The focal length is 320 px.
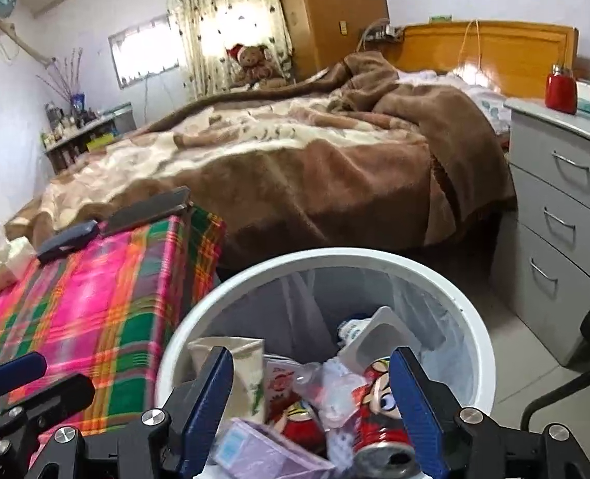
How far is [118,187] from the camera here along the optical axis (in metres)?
0.816

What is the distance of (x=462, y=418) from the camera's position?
66mm

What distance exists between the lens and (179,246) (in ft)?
1.350

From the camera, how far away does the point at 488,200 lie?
671 millimetres

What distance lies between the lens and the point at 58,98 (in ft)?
6.665

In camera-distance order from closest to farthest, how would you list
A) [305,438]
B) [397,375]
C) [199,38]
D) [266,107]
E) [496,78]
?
[397,375] → [305,438] → [496,78] → [266,107] → [199,38]

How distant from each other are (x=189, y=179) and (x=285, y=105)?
79.4cm

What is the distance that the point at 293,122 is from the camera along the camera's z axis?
43.69 inches

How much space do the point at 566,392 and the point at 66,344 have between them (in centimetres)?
71.0

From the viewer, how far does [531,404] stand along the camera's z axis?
1.419ft

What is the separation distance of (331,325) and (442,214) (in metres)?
0.465

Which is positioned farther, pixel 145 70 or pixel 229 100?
pixel 145 70

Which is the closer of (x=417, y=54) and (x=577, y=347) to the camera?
(x=577, y=347)

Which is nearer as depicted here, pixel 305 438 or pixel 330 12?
pixel 305 438

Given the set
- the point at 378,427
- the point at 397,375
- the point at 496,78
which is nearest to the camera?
the point at 397,375

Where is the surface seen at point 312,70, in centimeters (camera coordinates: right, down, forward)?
(10.5, -114.6, 195.9)

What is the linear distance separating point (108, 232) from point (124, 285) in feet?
0.579

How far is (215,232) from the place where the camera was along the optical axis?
0.542 metres

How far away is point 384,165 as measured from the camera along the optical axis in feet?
2.254

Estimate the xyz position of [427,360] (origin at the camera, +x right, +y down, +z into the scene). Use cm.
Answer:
(11.8, 10.6, 25.3)

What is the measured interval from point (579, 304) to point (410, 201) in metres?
0.476

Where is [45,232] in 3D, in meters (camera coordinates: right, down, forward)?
(-0.655, -0.040, 0.659)

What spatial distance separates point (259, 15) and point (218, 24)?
33.4 centimetres
